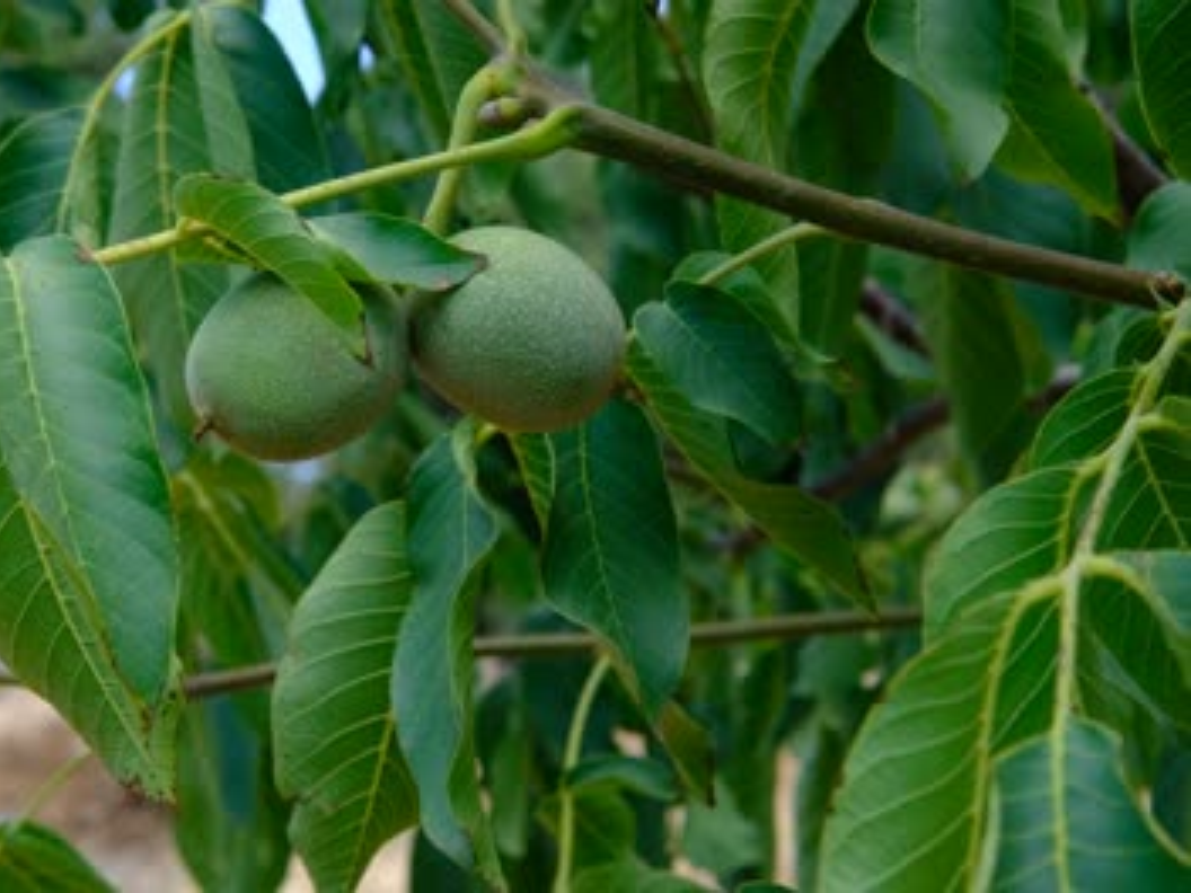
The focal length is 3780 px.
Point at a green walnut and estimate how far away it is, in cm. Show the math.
Position in the image: (289, 370)
Edges: (187, 373), (404, 370)
Apparent size = √((404 - 187)² + (373 - 370)²) = 217 px
Actual size ≈ 4.2 cm
Depth = focal length · actual size / apparent size = 3780 · 4.2 / 217 = 73.2 cm
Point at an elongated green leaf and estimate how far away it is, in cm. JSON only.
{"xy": [8, 556], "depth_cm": 70.5}
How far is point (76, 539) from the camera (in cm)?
68.1
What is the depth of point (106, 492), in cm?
68.6
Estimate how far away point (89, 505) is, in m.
0.684
